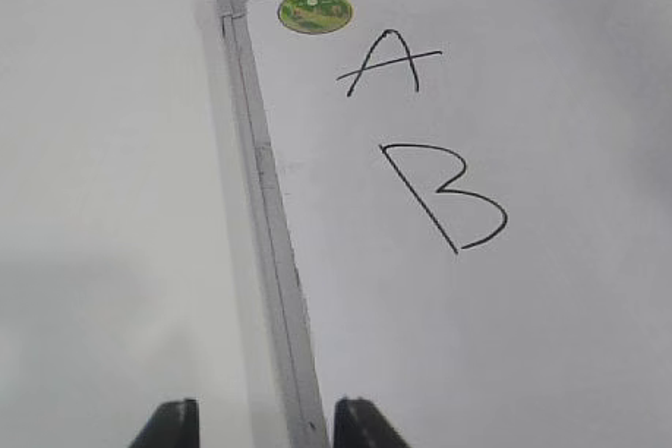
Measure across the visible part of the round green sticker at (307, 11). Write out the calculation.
Physical span: about 5.4 cm
Edges: (278, 11), (352, 11)
Apparent span = 352 - 278 = 74 px
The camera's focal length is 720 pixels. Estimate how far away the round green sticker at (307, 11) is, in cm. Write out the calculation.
Distance = focal length * physical span / apparent span = 720 * 5.4 / 74 = 52.5 cm
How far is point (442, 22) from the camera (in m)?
0.520
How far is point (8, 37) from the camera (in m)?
0.538
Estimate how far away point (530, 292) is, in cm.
37.4
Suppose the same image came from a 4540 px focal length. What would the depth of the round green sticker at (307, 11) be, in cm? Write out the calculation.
Distance = focal length * physical span / apparent span = 4540 * 5.4 / 74 = 331.3 cm
